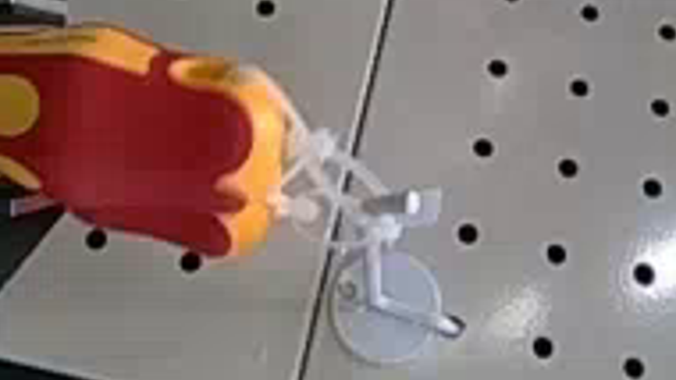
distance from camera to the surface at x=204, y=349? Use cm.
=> 23.9cm
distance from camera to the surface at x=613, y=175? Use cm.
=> 25.5cm
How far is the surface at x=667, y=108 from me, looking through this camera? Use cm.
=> 26.3cm
